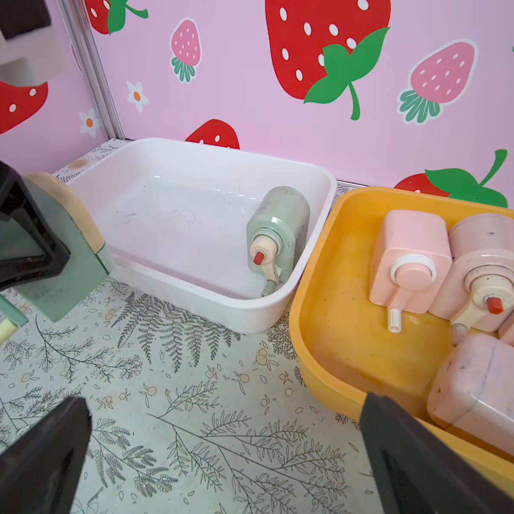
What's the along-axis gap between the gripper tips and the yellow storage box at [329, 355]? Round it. 15 centimeters
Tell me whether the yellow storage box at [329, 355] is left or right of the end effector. right
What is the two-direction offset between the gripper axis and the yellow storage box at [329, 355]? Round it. 10 centimeters right / 12 centimeters down
